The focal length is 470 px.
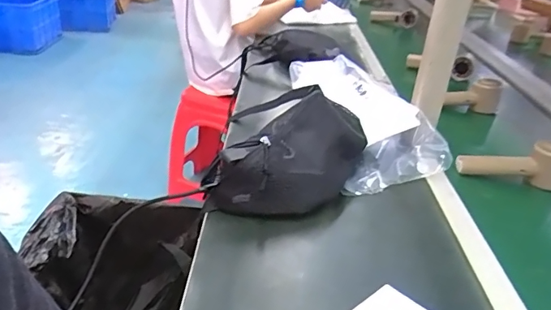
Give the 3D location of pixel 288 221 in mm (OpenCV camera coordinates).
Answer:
(16, 82, 577)

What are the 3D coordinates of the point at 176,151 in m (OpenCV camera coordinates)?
(-0.358, -0.012, 1.682)

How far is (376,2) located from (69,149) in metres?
1.53

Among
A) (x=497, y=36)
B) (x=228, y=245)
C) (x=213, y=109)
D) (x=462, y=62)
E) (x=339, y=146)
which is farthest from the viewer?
(x=497, y=36)

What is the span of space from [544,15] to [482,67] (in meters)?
0.75

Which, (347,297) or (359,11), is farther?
(359,11)

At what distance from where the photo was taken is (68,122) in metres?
2.49

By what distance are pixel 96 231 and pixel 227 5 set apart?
899mm

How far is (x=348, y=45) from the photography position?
51.94 inches

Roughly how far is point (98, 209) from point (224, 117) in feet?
2.60

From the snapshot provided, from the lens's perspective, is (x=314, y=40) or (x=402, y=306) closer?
(x=402, y=306)

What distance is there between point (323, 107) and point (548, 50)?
3.688 feet

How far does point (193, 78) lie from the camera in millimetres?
1675

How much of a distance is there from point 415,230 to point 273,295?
20.1 cm

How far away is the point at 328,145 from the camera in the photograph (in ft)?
2.11

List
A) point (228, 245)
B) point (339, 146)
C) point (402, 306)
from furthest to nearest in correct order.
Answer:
1. point (339, 146)
2. point (228, 245)
3. point (402, 306)

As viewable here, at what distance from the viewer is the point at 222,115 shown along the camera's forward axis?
1572mm

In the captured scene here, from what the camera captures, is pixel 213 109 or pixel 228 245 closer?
pixel 228 245

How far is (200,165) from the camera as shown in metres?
1.94

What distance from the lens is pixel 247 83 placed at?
108.0 cm

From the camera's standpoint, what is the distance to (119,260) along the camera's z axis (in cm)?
86.1

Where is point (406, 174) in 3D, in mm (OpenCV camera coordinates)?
(189, 29, 677)

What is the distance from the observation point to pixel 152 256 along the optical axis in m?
0.85
